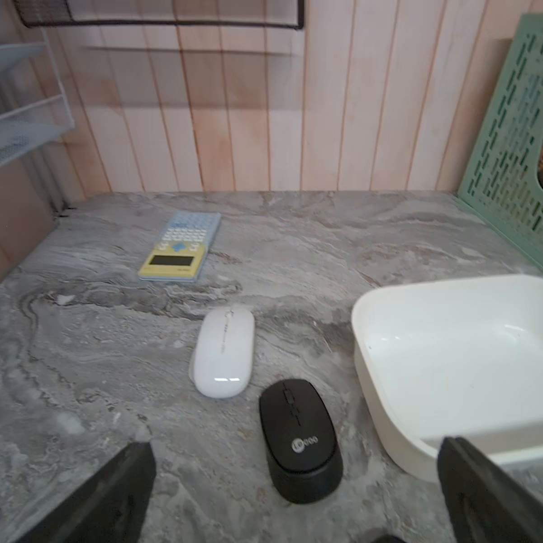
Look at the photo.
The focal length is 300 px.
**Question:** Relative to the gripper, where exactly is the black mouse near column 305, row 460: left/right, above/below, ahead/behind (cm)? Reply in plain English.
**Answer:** For the jaws to reach the black mouse near column 305, row 460, they need to travel 0.7cm to the right, 12.7cm down and 8.2cm forward.

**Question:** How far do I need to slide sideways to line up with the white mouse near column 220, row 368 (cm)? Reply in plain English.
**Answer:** With respect to the gripper tips, the lateral displacement of the white mouse near column 220, row 368 is 7.1cm to the left.

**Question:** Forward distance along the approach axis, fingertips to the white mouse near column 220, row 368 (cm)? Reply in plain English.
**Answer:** The forward offset of the white mouse near column 220, row 368 from the gripper's fingertips along the approach axis is 15.8cm.

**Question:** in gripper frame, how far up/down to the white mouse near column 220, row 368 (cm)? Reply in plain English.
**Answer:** In the gripper's frame, the vertical correction needed to align with the white mouse near column 220, row 368 is 11.3cm down.

